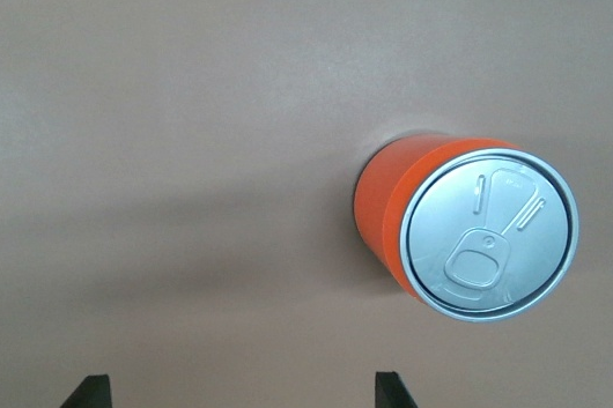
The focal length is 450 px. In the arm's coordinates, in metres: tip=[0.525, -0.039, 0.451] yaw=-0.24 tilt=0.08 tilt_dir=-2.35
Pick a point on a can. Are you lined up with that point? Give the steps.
Can: at (470, 220)
Where the gripper would land: (276, 198)
Offset right in the picture ≈ 0.185 m
Offset up in the picture ≈ 0.008 m (as if seen from straight overhead; perspective puts the point's pixel below the landing spot)
Picture right, in the arm's axes = (cos(yaw), sin(yaw)) = (cos(-0.24), sin(-0.24)) = (0.971, -0.238)
Picture up, in the arm's axes = (-sin(yaw), cos(yaw)) = (0.238, 0.971)
Move = offset right × picture right + offset up × picture up = 0.185 × (0.971, -0.238) + 0.008 × (0.238, 0.971) = (0.182, -0.036) m
New position = tip + move = (0.525, -0.039) + (0.182, -0.036) = (0.707, -0.075) m
Distance to move = √(0.182² + (-0.036)²) = 0.186 m
Lined up (within 0.02 m)? 0.186 ≥ 0.02, so no
